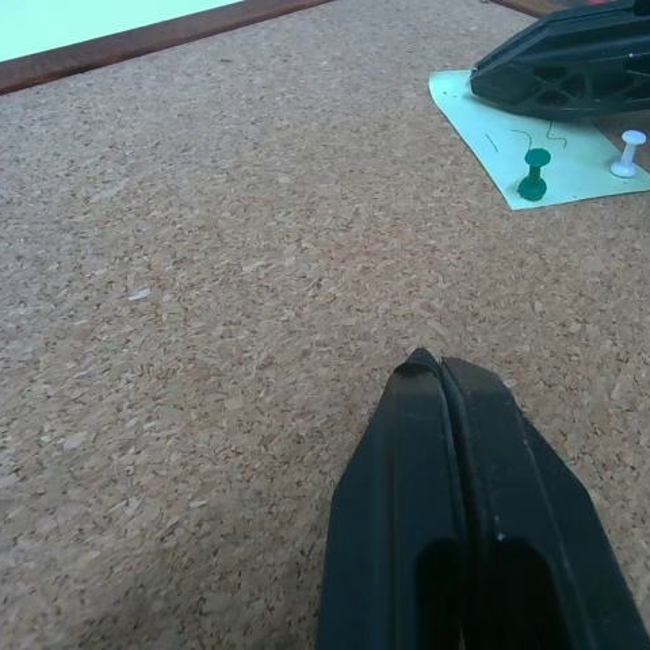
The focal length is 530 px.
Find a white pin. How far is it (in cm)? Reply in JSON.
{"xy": [629, 155], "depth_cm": 16.1}
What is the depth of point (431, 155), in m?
0.163
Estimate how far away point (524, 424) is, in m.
0.077
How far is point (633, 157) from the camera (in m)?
0.162
